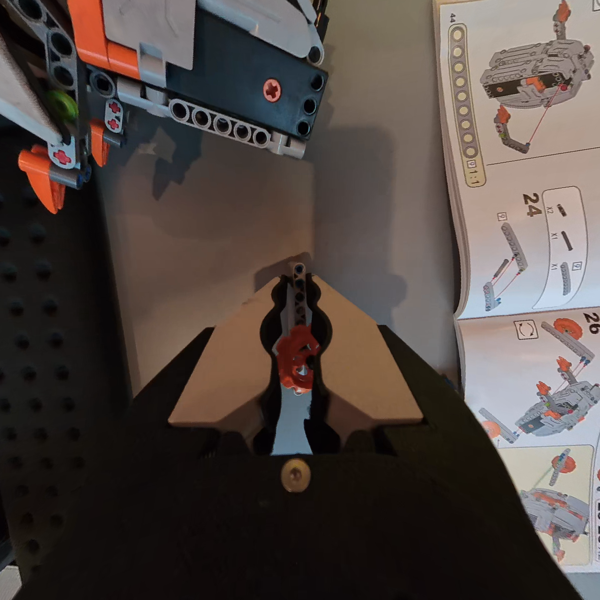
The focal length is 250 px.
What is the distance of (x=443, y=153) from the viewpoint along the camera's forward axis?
0.488ft

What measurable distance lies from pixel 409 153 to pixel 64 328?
0.240 m

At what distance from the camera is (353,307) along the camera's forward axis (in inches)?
4.19

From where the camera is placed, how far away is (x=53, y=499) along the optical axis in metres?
0.174

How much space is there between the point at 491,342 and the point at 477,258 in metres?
0.054

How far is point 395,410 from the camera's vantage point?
0.217ft

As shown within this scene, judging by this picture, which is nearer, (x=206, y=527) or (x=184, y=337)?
(x=206, y=527)

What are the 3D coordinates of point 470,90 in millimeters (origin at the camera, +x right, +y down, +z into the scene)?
(96, -118, 141)

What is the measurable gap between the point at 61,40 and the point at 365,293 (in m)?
0.163

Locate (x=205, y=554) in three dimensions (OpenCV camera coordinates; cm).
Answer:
(-1.5, 4.1, 4.1)

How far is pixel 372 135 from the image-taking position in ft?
0.498

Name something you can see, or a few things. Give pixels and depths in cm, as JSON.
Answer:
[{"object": "dark perforated board", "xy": [39, 308], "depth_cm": 15.8}, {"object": "thin grey holed beam", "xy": [297, 292], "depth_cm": 14.5}, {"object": "open instruction booklet", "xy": [526, 195], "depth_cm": 13.5}, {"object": "orange-red gear", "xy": [297, 363], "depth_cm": 13.7}]

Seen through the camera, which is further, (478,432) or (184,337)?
(184,337)

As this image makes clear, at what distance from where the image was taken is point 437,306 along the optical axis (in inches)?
6.34

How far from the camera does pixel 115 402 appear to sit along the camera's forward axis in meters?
0.172

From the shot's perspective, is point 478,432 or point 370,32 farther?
point 370,32

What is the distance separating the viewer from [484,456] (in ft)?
0.186

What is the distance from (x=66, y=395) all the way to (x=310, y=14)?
0.237 m
